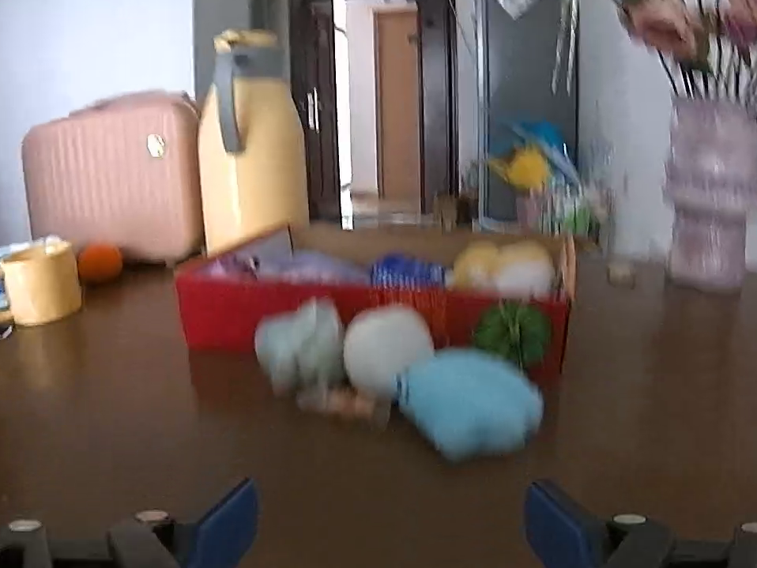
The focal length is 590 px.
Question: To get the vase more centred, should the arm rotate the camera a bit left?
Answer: no

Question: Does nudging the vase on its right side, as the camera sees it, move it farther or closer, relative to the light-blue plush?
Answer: closer

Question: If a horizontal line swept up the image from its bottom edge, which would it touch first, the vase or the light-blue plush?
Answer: the light-blue plush

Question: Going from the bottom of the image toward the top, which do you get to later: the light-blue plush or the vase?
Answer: the vase

